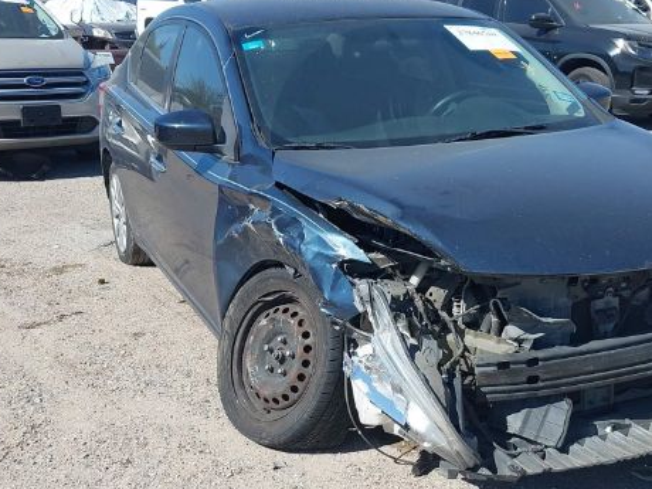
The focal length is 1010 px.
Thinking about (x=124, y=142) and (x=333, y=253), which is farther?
(x=124, y=142)

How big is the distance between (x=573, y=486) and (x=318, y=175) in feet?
5.18

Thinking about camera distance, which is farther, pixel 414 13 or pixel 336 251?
pixel 414 13

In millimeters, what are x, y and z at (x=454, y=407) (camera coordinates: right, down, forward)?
(433, 551, 3358)

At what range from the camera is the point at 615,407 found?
3632mm

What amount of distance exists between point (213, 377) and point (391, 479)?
1399 millimetres

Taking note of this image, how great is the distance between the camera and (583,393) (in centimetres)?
355

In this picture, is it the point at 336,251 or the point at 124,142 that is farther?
the point at 124,142

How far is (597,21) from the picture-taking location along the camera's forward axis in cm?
1345

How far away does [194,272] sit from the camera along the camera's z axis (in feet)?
16.2

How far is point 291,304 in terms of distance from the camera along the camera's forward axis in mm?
4036

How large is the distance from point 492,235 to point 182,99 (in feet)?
7.42

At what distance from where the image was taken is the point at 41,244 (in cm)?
771

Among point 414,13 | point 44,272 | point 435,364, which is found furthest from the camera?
point 44,272

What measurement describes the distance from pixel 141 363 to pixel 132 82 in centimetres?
189

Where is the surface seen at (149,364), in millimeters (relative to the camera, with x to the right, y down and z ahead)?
(-902, 620, 5205)

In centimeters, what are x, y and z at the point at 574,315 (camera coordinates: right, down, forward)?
(90, 25, 357)

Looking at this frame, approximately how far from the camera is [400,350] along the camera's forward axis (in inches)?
134

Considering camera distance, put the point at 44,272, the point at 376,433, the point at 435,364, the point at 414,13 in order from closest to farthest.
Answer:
the point at 435,364, the point at 376,433, the point at 414,13, the point at 44,272

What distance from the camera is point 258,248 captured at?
414 centimetres

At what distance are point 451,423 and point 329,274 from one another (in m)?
0.74

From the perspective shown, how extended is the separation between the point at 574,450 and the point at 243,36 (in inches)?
101

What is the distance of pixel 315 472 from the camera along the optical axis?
3959 mm
